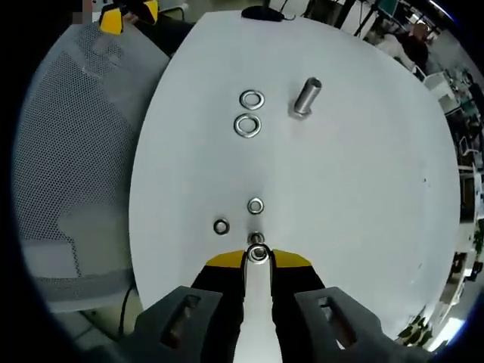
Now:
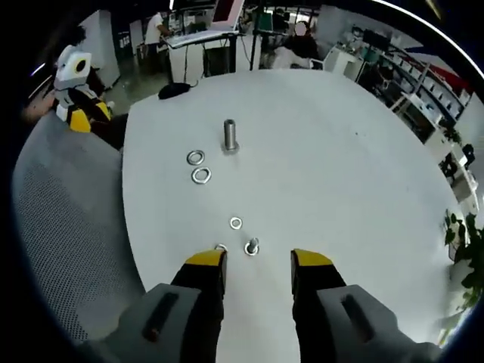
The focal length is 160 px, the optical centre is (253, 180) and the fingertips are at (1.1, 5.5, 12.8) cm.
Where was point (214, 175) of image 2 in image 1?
[263, 132]
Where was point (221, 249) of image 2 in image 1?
[224, 226]
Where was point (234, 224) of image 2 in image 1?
[253, 207]
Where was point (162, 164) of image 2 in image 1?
[209, 90]
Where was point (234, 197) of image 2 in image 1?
[271, 173]
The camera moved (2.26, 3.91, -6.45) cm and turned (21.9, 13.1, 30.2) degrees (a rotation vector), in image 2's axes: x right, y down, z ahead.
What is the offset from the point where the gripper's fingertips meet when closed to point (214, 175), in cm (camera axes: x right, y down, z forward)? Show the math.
Match in image 1: (263, 132)
Lens distortion: small
Corrected for the turn = (263, 132) rotated by (-21.9, -13.1, -30.2) degrees = (218, 203)
Parallax in y = 203 - 175 = 28 px
Pixels from centre = 203 - 180 = 23 px
Depth = (focal length · move down - pixels from centre · move ahead) / parallax = (160 · 3.91 - 23 · (-6.45)) / 28 = (625.6 - (-148.35)) / 28 = 773.95 / 28 = 27.6 cm
Right of the camera = (x - centre x) · depth / focal length = (214 - 253) · 27.6 / 160 = -6.7 cm
Down from the camera = (y - centre y) · depth / focal length = (175 - 180) · 27.6 / 160 = -0.9 cm
From the fingertips = (right, down, depth) - fingertips = (-6.7, -0.9, 27.6) - (1.1, 5.5, 12.8) = (-7.8, -6.4, 14.8) cm
Would closing now pinch that exact spot? no
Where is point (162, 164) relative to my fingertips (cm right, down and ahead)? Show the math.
Match in image 1: (209, 90)
Lens distortion: too large to triangulate
Estimated depth ≈ 28.3 cm
Right of the camera ≈ -18.0 cm
Down from the camera ≈ -3.2 cm
From the fingertips = (right, down, depth) - fingertips = (-18.0, -3.2, 28.3) - (1.1, 5.5, 12.8) = (-19.1, -8.7, 15.5) cm
Would closing now pinch that exact spot? no
